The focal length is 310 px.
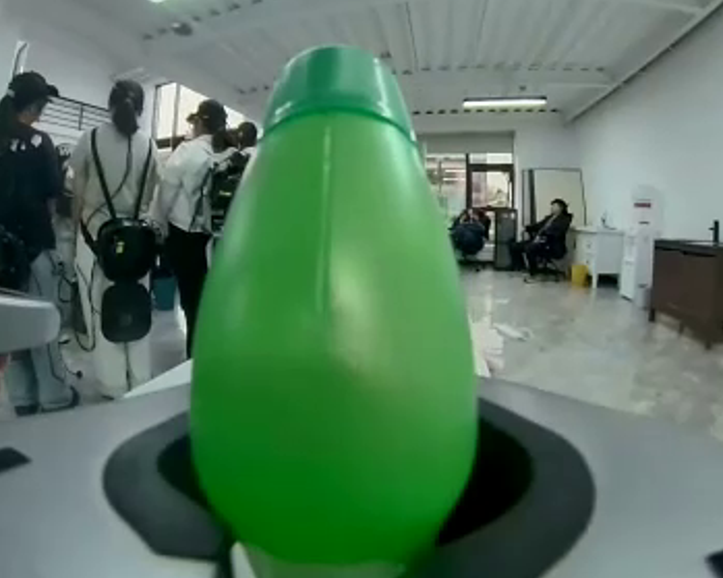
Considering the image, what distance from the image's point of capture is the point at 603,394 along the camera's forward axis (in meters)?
1.539

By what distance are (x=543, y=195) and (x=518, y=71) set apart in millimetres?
2071

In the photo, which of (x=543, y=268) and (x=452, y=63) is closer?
(x=452, y=63)

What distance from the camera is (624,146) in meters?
3.142

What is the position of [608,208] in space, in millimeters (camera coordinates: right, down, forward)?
(3601, -997, 3803)

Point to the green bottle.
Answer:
(332, 313)

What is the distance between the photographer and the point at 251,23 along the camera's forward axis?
2.059m

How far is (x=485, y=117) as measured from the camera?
431.3 cm

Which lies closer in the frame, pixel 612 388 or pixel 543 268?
pixel 612 388

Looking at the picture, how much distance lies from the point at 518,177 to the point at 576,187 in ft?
3.318

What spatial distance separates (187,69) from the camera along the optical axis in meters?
3.049

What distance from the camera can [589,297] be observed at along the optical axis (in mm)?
3395

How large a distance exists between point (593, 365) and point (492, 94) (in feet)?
12.557

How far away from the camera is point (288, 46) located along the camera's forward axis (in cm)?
282.0

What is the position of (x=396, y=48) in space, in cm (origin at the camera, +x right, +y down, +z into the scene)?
(44.8, -273.0, 290.5)

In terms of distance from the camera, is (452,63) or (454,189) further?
(454,189)

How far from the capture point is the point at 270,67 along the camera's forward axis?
332.8cm

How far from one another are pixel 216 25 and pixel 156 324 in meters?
2.891
